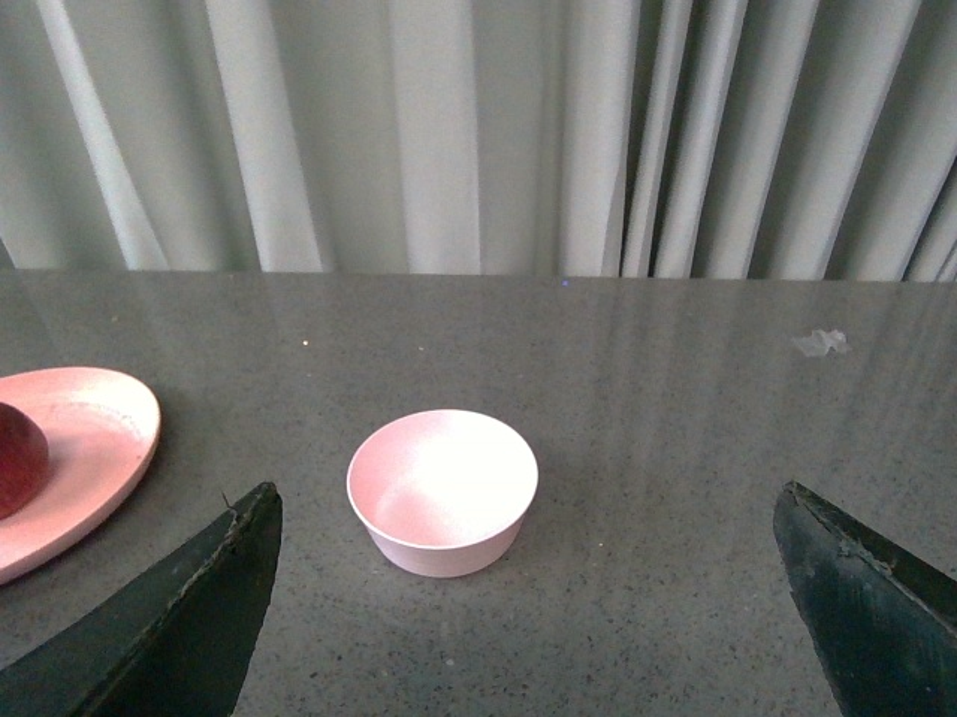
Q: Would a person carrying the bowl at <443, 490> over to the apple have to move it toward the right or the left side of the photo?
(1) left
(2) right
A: 1
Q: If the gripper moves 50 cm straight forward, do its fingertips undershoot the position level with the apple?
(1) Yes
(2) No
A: 2
